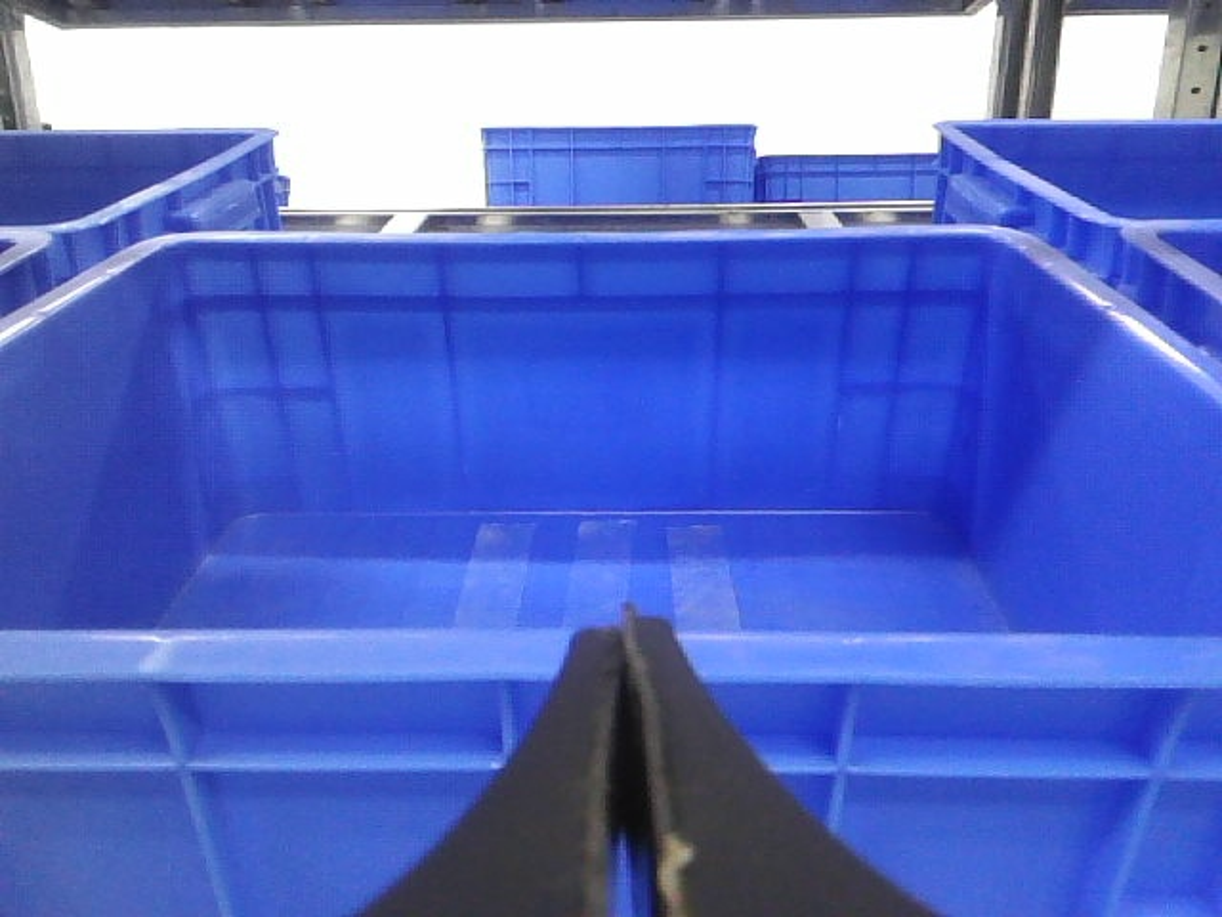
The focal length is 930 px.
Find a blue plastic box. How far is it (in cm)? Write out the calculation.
Location: (537, 167)
Edges: (486, 167), (753, 164)
Span in the image = √((753 - 486)² + (167 - 164)²) = 267 px
Actual span ≈ 36.9 cm
Distance = focal length · actual span / span in the image = 930 · 36.9 / 267 = 128.5 cm
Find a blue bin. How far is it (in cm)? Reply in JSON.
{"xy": [329, 486], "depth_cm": 50.6}
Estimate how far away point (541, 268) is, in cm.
44.9
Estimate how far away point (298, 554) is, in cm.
48.1
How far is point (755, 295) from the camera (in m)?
0.450
